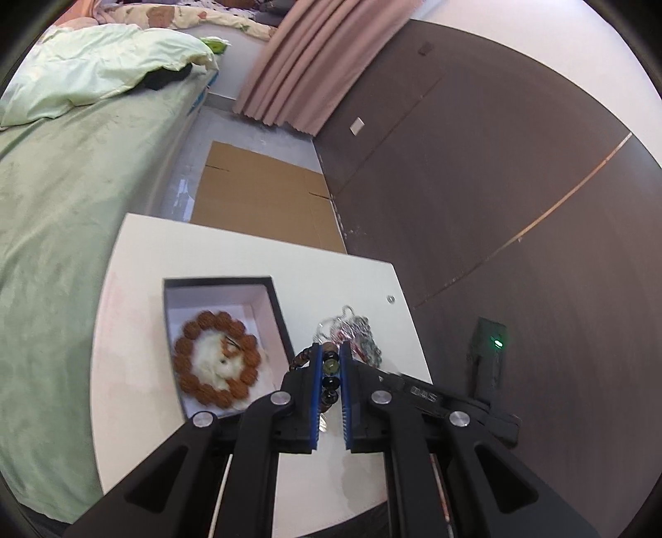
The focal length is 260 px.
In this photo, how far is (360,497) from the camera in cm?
21.1

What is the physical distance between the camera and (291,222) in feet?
3.50

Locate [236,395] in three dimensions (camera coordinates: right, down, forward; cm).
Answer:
(-8.7, 10.1, 20.5)

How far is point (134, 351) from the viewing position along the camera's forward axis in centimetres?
17.6

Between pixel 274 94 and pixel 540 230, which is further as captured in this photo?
pixel 274 94

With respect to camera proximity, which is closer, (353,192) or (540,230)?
(540,230)

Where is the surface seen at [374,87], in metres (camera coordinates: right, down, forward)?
(0.245, -1.113, 1.115)

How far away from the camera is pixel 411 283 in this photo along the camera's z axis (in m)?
0.86

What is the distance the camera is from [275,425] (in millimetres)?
68

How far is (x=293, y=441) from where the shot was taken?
6.4 cm

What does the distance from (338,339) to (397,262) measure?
0.66 m

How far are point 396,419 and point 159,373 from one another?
0.705 ft

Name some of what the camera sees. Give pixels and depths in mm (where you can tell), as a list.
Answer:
- dark bead bracelet (331,383)
- open black box (277,315): 231 mm
- white table (133,331): 184 mm
- brown bead bracelet (188,331)
- green-covered bed (62,207)

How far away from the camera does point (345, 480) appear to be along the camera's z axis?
0.714ft

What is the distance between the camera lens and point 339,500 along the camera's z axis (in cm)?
19.9

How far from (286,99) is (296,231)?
0.94m

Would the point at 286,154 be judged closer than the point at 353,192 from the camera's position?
No

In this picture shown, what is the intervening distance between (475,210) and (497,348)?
634 mm
